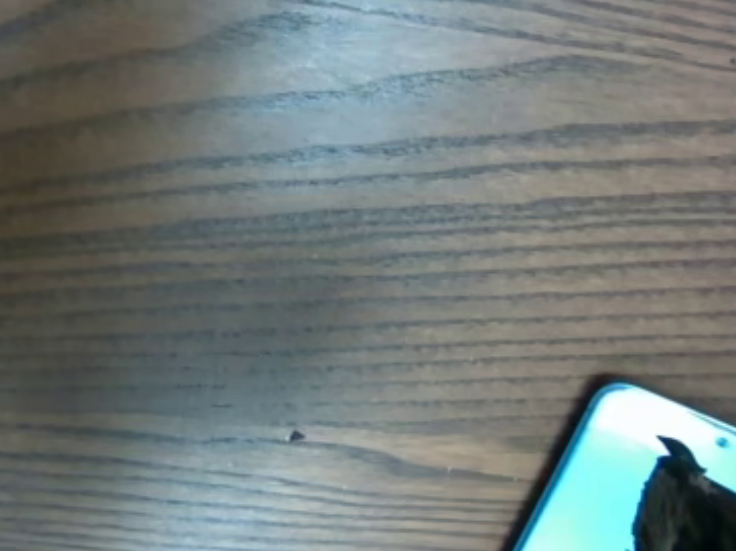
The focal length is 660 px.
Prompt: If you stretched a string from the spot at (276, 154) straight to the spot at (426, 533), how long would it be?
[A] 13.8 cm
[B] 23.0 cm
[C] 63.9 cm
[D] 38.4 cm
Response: [A] 13.8 cm

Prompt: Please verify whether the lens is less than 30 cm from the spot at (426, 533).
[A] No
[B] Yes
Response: [B] Yes

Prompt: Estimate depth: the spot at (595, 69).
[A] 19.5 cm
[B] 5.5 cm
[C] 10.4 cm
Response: [A] 19.5 cm

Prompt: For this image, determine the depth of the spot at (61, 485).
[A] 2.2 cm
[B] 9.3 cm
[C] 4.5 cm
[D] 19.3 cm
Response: [D] 19.3 cm

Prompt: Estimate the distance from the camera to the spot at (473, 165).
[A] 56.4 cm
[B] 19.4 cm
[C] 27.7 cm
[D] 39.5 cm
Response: [B] 19.4 cm

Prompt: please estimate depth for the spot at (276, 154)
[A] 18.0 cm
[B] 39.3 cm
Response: [A] 18.0 cm

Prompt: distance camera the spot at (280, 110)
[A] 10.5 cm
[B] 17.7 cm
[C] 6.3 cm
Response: [B] 17.7 cm

